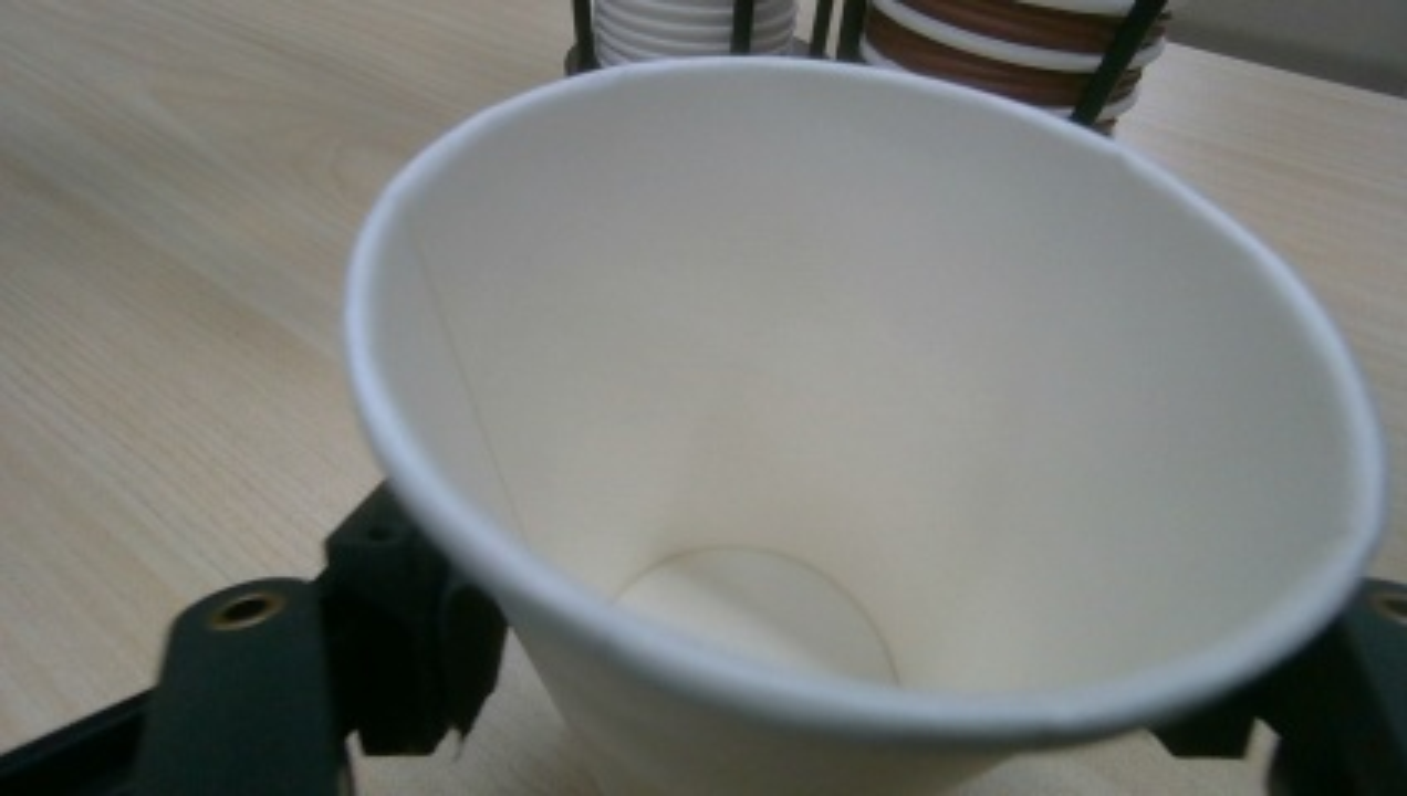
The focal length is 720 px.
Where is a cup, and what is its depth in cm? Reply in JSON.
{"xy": [864, 432], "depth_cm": 9.9}
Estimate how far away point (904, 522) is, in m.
0.102
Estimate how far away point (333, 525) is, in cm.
14.1
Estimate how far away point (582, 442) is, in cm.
9.3
